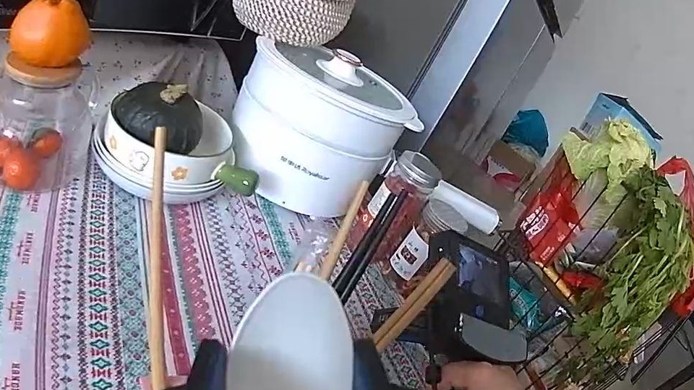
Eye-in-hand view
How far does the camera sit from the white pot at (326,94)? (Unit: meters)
0.475 m
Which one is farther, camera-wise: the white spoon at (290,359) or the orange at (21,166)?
The orange
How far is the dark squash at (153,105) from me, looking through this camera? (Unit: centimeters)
44.4 cm
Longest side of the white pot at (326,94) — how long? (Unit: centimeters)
20.4 cm
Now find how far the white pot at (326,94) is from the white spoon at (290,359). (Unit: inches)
15.8 in
